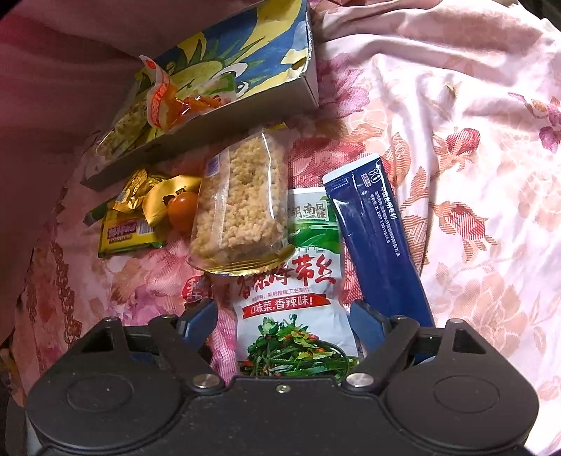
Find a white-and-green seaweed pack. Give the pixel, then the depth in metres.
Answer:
(298, 298), 0.154 metres

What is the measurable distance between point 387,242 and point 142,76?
0.51 m

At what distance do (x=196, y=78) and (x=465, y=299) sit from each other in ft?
1.28

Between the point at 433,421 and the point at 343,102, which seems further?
the point at 343,102

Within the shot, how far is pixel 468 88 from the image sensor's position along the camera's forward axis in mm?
154

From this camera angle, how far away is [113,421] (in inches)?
1.42

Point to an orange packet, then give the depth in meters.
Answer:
(168, 102), 0.176 meters

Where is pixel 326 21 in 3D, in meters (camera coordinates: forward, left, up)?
(0.222, -0.049, 0.256)

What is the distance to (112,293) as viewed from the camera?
0.24m

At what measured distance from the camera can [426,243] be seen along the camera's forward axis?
0.14 metres

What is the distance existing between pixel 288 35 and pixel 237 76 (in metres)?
0.08

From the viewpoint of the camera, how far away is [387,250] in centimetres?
14.7

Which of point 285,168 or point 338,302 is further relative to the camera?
point 285,168

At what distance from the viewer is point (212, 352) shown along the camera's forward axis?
17.7 cm

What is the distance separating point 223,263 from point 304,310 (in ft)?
0.21

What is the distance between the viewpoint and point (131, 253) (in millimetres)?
244

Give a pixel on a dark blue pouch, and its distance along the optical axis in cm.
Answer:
(379,242), 15.1 cm

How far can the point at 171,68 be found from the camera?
0.34 meters

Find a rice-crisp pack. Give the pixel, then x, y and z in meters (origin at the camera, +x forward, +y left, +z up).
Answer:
(242, 207), at (0.173, 0.027, 0.023)

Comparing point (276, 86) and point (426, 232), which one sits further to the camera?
point (276, 86)

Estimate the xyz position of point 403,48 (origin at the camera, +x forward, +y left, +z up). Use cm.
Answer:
(18.4, -11.6, 18.9)
